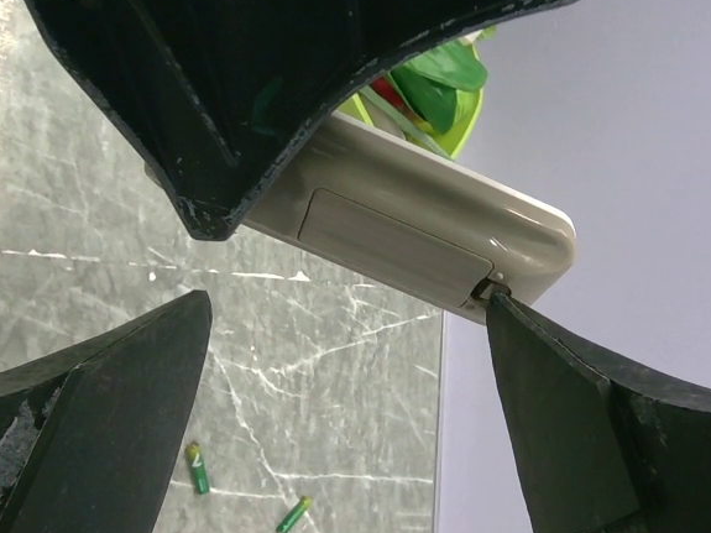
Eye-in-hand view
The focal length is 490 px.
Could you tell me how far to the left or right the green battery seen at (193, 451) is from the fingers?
Around 13.7 centimeters to the left.
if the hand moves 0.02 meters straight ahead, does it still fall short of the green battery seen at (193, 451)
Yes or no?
Yes
